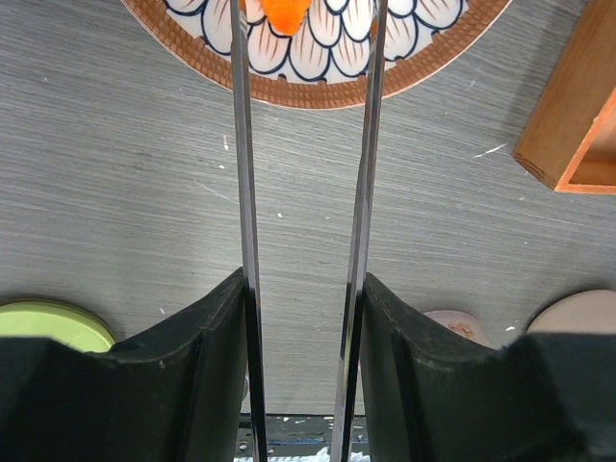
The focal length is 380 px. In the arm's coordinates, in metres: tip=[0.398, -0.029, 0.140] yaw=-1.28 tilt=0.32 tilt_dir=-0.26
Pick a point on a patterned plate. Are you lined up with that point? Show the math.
Patterned plate: pixel (313, 69)
Going straight down, the gripper lands at: (273, 152)
Offset right in the image ≈ 0.021 m
Offset up in the image ≈ 0.056 m
Image right, in the arm's axes = (cos(yaw), sin(yaw)) = (cos(-1.28), sin(-1.28)) = (0.287, -0.958)
Image up, in the arm's axes = (-sin(yaw), cos(yaw)) = (0.958, 0.287)
Move = offset right × image right + offset up × image up = 0.021 × (0.287, -0.958) + 0.056 × (0.958, 0.287) = (0.060, -0.004) m
Goal = tip + move = (0.398, -0.029) + (0.060, -0.004) = (0.458, -0.033) m
Distance to move = √(0.060² + (-0.004)²) = 0.060 m
Lined up (within 0.02 m)? 0.060 ≥ 0.02, so no
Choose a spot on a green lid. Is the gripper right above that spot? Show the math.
Green lid: pixel (67, 324)
Going straight down, the gripper lands at: (273, 152)
Offset right in the image ≈ -0.169 m
Offset up in the image ≈ -0.132 m
Image right, in the arm's axes = (cos(yaw), sin(yaw)) = (cos(-1.28), sin(-1.28)) = (0.287, -0.958)
Image up, in the arm's axes = (-sin(yaw), cos(yaw)) = (0.958, 0.287)
Move = offset right × image right + offset up × image up = -0.169 × (0.287, -0.958) + (-0.132) × (0.958, 0.287) = (-0.175, 0.124) m
Goal = tip + move = (0.398, -0.029) + (-0.175, 0.124) = (0.223, 0.095) m
Distance to move = √((-0.175)² + 0.124²) = 0.214 m
Lined up (within 0.02 m)? 0.214 ≥ 0.02, so no
